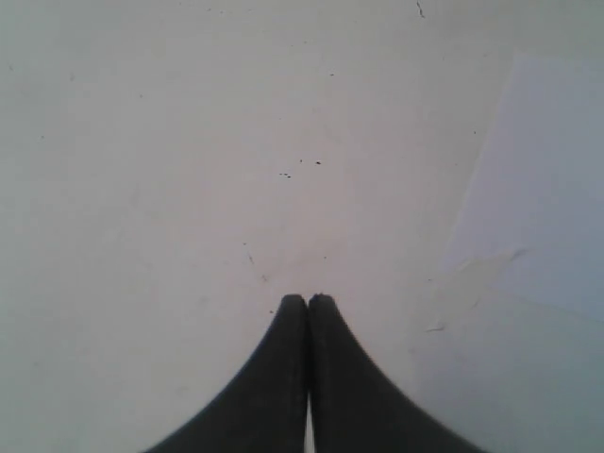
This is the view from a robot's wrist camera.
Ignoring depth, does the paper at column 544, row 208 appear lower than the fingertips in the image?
no

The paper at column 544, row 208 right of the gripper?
yes

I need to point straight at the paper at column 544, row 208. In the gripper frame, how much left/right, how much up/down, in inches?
right: 5.4, then down: 0.9

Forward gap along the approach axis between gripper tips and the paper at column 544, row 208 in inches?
5.9

